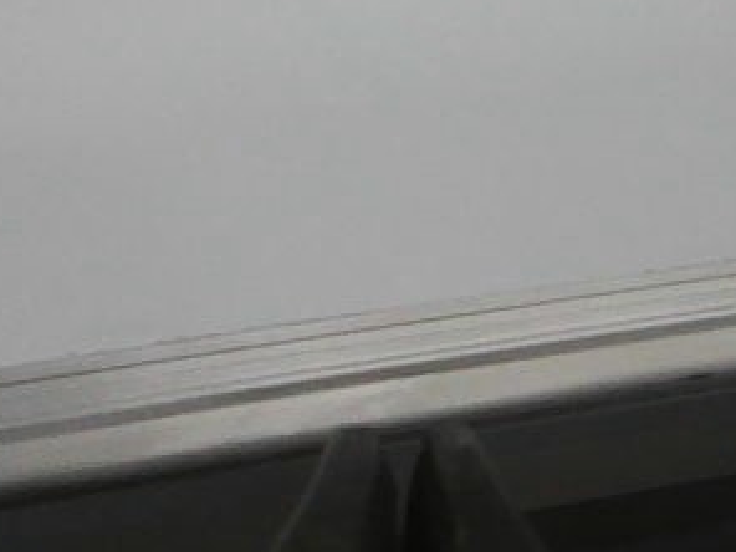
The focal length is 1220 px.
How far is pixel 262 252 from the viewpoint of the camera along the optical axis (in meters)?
0.185

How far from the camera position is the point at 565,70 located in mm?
192

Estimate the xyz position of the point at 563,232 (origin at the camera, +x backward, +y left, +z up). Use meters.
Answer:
(-0.191, -0.031, 0.007)

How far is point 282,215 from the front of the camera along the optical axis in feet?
0.608

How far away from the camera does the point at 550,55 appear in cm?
19.2

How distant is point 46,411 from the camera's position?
0.179m

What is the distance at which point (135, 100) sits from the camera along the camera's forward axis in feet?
0.604

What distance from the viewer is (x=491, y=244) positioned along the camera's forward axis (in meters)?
0.189

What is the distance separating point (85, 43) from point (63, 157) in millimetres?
18

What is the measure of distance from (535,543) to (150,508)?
100 millimetres

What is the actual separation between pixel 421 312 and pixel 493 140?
2.9 cm

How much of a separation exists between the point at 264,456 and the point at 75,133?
5.5 centimetres

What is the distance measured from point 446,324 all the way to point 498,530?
9.5 cm

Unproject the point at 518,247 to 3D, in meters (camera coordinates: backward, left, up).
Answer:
(-0.190, -0.023, 0.004)

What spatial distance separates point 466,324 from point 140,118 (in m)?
0.058

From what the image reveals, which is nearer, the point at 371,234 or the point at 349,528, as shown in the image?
the point at 349,528

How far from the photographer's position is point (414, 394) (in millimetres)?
186

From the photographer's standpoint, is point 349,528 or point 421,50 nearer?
point 349,528

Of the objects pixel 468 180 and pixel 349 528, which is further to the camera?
pixel 468 180

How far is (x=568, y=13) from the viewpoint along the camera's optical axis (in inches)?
7.59

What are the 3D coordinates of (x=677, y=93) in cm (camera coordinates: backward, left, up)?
(-19.4, -5.0, 2.9)
